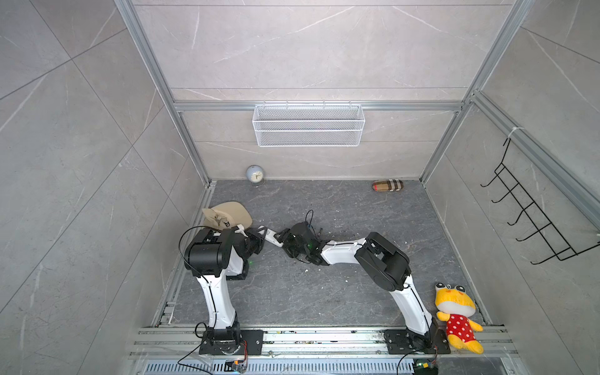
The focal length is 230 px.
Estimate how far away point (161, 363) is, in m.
0.719
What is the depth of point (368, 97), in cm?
92.2
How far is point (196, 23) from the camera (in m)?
0.732
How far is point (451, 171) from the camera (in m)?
1.061
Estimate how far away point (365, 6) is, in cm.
70.2
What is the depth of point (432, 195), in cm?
122.3
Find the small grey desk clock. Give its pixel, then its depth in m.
(254, 174), 1.159 m
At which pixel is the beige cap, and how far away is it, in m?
(220, 216), 1.043 m
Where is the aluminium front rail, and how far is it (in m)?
(148, 341), 0.763 m
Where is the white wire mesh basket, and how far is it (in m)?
(270, 129), 0.953 m
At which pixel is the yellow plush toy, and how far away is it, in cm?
(455, 307), 76.4 cm
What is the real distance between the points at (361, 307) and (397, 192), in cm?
61.7
